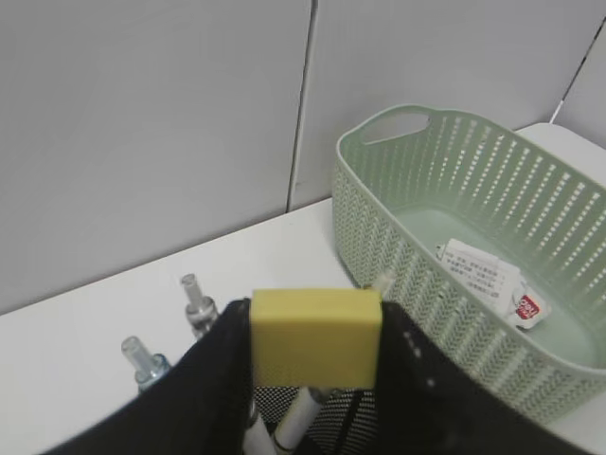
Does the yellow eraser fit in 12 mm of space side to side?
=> No
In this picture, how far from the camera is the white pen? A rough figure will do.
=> I'd estimate 184 mm.
